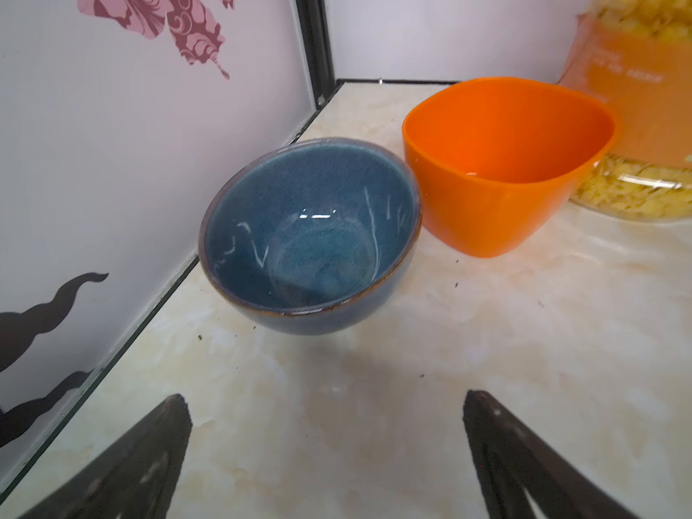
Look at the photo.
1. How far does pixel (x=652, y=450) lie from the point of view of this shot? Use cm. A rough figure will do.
15 centimeters from the camera.
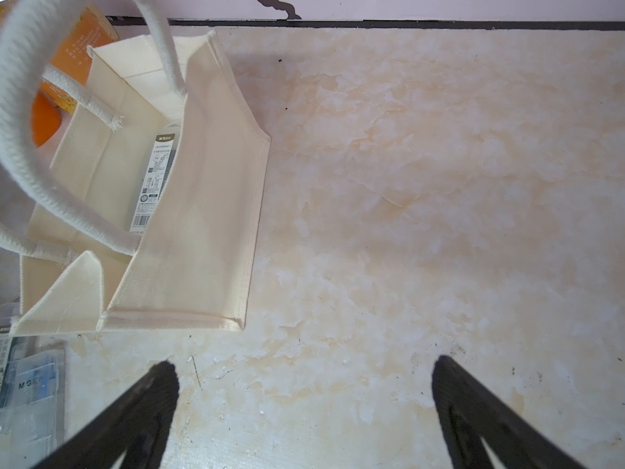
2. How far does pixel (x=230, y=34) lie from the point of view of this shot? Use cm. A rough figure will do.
44 centimeters from the camera.
